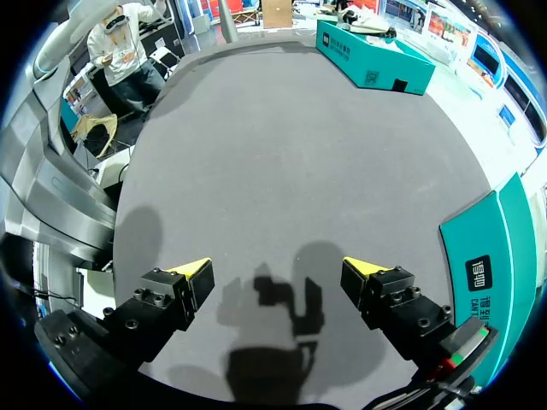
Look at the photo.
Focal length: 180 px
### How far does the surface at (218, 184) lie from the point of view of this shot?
approx. 28.8 cm

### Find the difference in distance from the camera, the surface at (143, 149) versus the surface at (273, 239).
approx. 10.2 cm

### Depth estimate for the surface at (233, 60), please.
approx. 52.6 cm

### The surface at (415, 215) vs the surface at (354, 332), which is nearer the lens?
the surface at (354, 332)

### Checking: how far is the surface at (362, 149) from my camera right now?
approx. 30.2 cm

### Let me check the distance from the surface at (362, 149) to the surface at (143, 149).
approx. 49.0 cm

